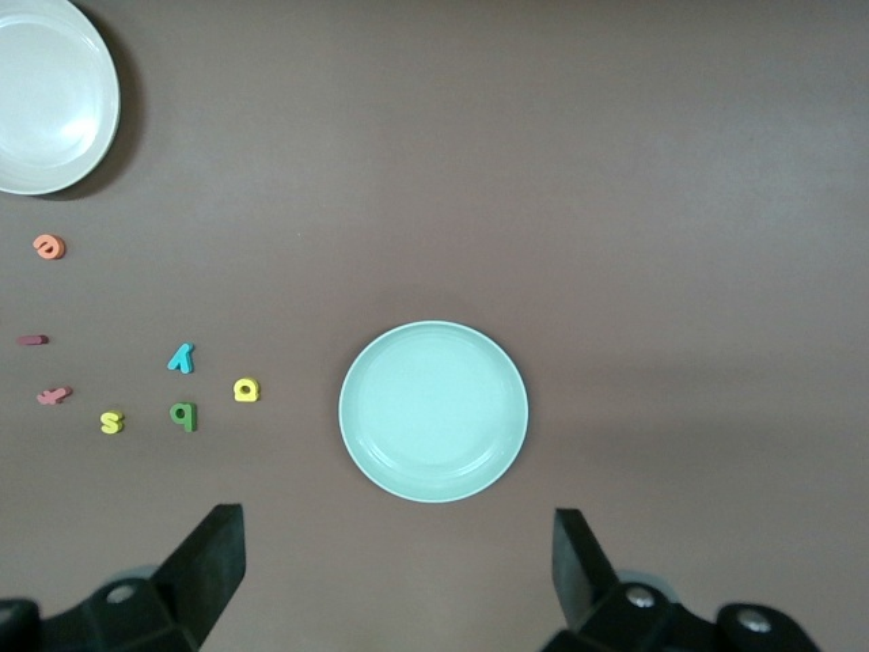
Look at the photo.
The true width of the green plate at (432,406) is 20 cm.
In camera coordinates, the green plate at (432,406) has a depth of 57 cm.
